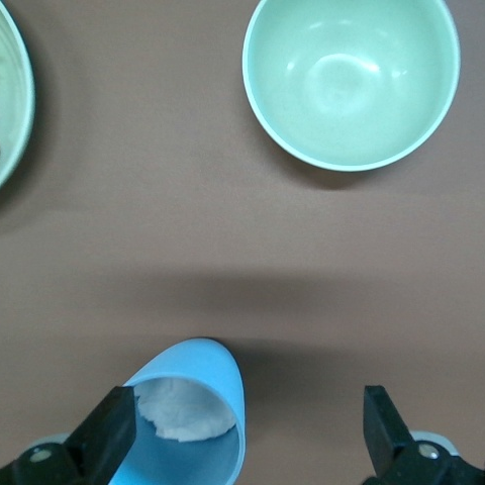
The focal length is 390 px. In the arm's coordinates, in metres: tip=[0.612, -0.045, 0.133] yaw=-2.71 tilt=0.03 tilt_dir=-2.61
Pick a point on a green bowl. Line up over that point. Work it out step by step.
Green bowl: at (351, 81)
Spot straight below the gripper: (257, 312)
Offset right in the picture ≈ 0.071 m
Offset up in the picture ≈ 0.171 m
Picture right, in the arm's axes = (cos(yaw), sin(yaw)) = (cos(-2.71), sin(-2.71)) = (-0.908, -0.418)
Picture up, in the arm's axes = (-sin(yaw), cos(yaw)) = (0.418, -0.908)
Move = offset right × picture right + offset up × picture up = 0.071 × (-0.908, -0.418) + 0.171 × (0.418, -0.908) = (0.007, -0.185) m
Goal = tip + move = (0.612, -0.045) + (0.007, -0.185) = (0.619, -0.230) m
Distance to move = √(0.007² + (-0.185)²) = 0.185 m
Already lined up (within 0.02 m)? 0.185 ≥ 0.02, so no
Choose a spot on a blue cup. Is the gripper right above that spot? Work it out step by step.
Blue cup: at (156, 460)
Spot straight below the gripper: (257, 312)
Offset right in the picture ≈ -0.065 m
Offset up in the picture ≈ -0.079 m
Picture right, in the arm's axes = (cos(yaw), sin(yaw)) = (cos(-2.71), sin(-2.71)) = (-0.908, -0.418)
Picture up, in the arm's axes = (-sin(yaw), cos(yaw)) = (0.418, -0.908)
Move = offset right × picture right + offset up × picture up = -0.065 × (-0.908, -0.418) + (-0.079) × (0.418, -0.908) = (0.026, 0.099) m
Goal = tip + move = (0.612, -0.045) + (0.026, 0.099) = (0.638, 0.054) m
Distance to move = √(0.026² + 0.099²) = 0.102 m
Lined up (within 0.02 m)? 0.102 ≥ 0.02, so no
